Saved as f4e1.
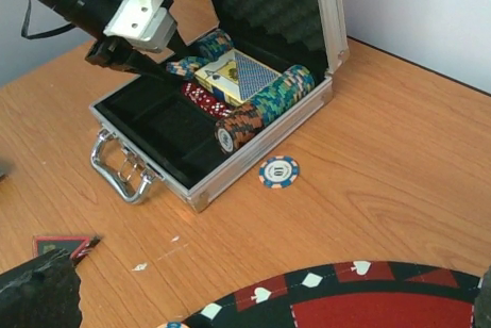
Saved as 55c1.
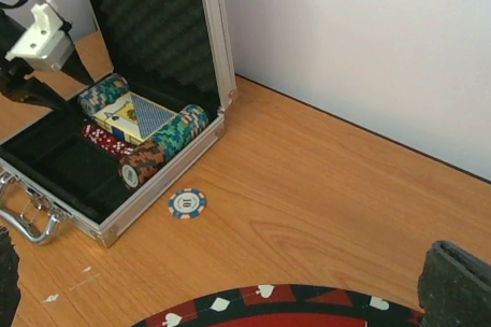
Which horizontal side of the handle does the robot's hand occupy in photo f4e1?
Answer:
right
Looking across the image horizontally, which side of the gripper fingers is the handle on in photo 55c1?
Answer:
left
